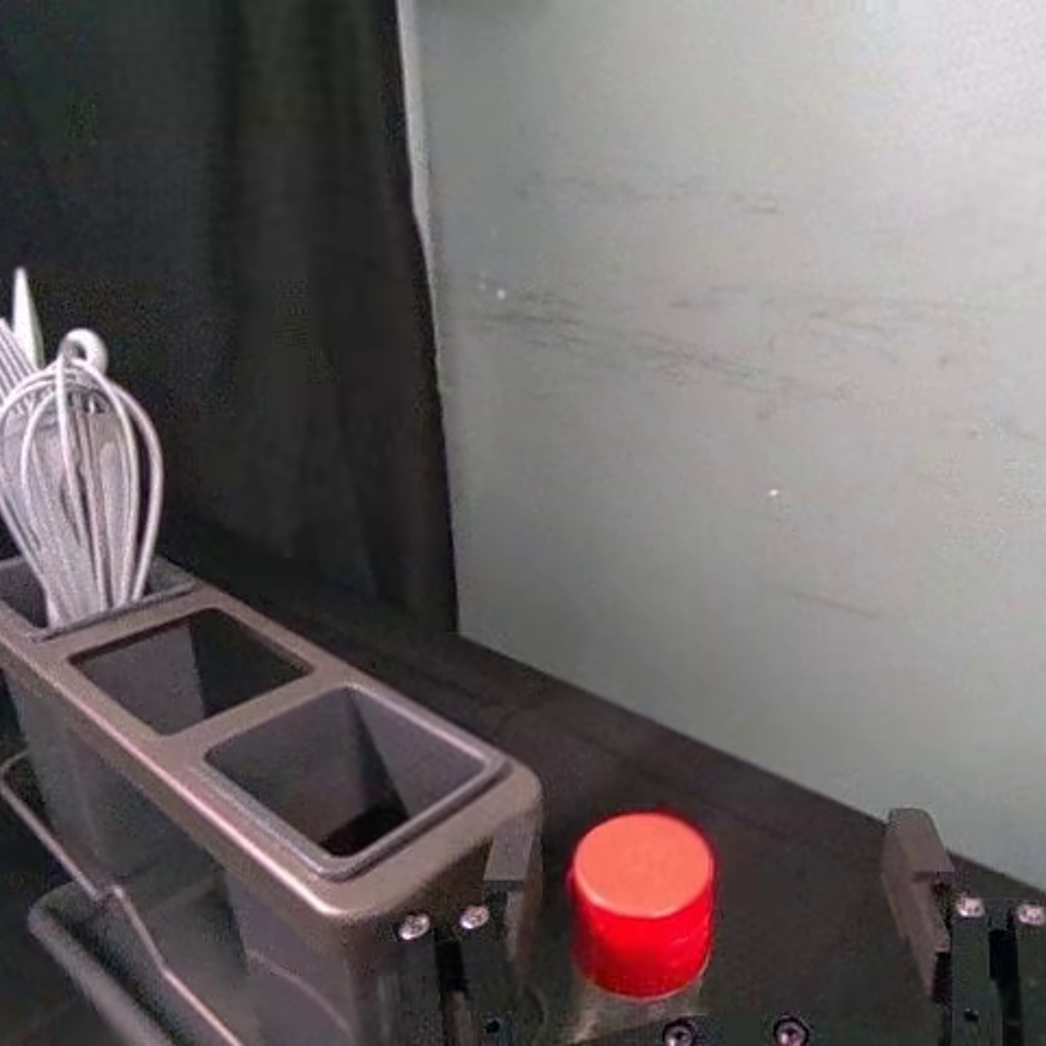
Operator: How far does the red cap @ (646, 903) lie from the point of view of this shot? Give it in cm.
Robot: 16.6cm
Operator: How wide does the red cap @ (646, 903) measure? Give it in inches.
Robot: 1.1in
